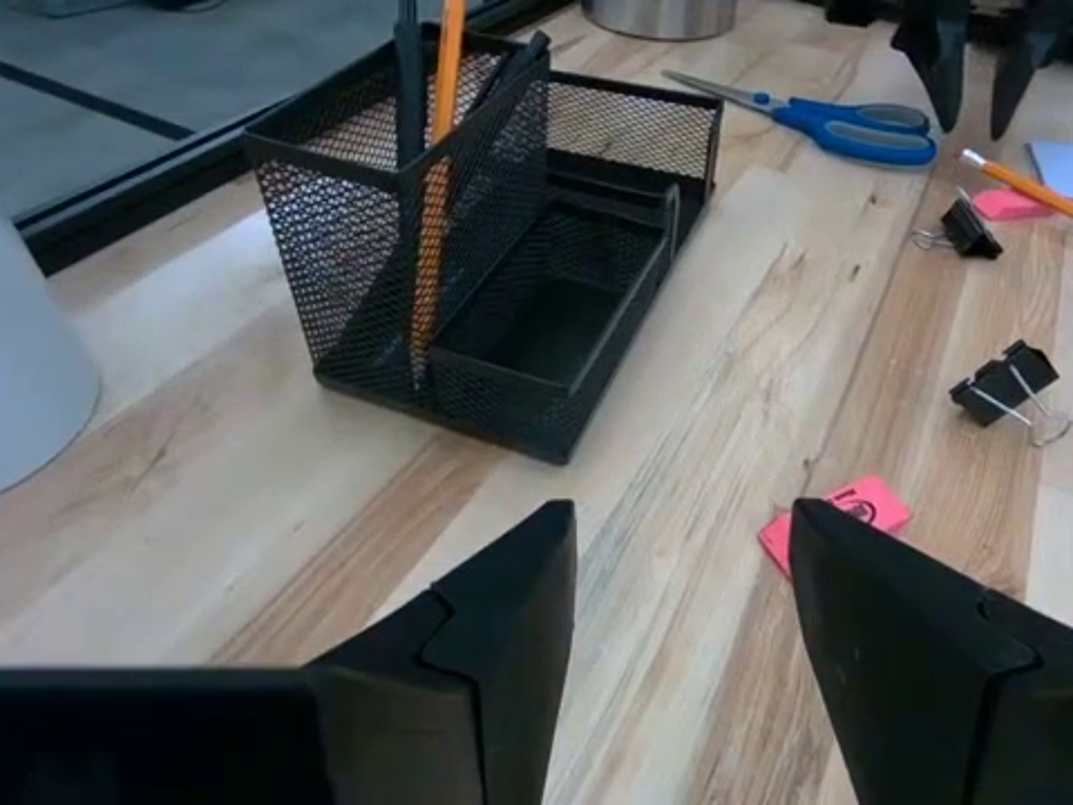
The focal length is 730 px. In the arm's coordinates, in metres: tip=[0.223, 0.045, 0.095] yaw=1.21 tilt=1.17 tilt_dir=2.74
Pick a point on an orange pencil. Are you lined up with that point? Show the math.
Orange pencil: pixel (434, 180)
Spot straight below the gripper: (620, 793)
Gap right in the image ≈ -0.064 m
Gap up in the image ≈ 0.129 m
Image right, in the arm's axes = (cos(yaw), sin(yaw)) = (cos(1.21), sin(1.21)) = (0.353, 0.936)
Image up, in the arm's axes = (-sin(yaw), cos(yaw)) = (-0.936, 0.353)
Move = gap right * image right + gap up * image up = -0.064 * (0.353, 0.936) + 0.129 * (-0.936, 0.353) = (-0.143, -0.014) m
Goal = tip + move = (0.223, 0.045) + (-0.143, -0.014) = (0.080, 0.031) m
Length of the move = sqrt((-0.143)^2 + (-0.014)^2) = 0.144 m
Lined up (within 0.02 m)? 0.144 >= 0.02, so no
